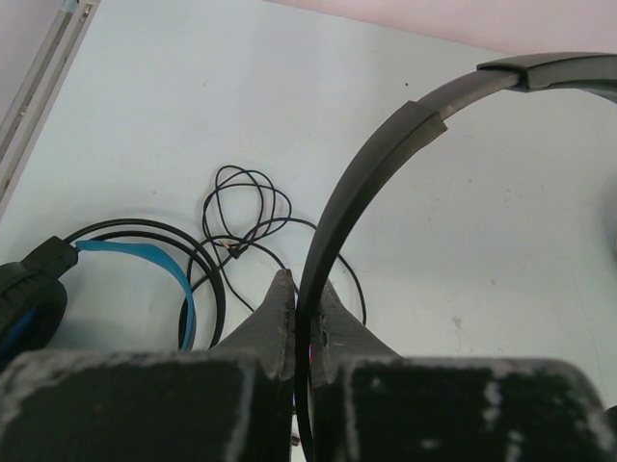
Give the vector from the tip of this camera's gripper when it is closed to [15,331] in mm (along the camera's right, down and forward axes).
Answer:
(-239, 65, 189)

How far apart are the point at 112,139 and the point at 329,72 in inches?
11.56

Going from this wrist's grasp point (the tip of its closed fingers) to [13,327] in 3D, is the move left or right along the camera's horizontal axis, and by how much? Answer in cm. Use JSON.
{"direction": "left", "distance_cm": 23.0}

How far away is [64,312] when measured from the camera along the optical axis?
1.278 feet

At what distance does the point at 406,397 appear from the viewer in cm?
3.2

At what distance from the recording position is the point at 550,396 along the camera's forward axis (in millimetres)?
32

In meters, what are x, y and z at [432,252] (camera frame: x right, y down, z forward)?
(0.146, 0.026, 0.488)

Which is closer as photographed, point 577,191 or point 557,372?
point 557,372

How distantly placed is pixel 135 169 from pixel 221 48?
212mm

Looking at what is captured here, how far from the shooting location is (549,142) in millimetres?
582

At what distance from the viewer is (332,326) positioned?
0.304 feet

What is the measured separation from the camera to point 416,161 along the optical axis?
0.535 meters

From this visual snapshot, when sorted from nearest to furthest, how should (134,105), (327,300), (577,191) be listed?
(327,300) < (134,105) < (577,191)

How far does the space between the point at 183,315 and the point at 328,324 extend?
1.141 feet

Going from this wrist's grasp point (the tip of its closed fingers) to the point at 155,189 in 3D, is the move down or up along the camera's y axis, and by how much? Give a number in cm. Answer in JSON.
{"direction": "up", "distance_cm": 6.5}

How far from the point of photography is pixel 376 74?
582mm

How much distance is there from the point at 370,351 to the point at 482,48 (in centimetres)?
68.6

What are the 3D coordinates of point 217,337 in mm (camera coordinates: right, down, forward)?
(-90, 105, 407)

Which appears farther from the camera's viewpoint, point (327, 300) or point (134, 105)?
point (134, 105)

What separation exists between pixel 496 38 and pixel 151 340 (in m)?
0.635

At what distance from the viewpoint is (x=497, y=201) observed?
0.530m

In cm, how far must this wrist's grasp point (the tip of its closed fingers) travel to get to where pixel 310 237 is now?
32.2

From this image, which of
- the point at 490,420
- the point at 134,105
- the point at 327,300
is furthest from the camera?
the point at 134,105

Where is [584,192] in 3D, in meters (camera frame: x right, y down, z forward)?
(0.376, -0.053, 0.557)

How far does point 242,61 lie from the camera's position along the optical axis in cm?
55.5

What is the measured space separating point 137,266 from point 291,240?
0.165 metres

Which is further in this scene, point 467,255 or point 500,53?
point 500,53
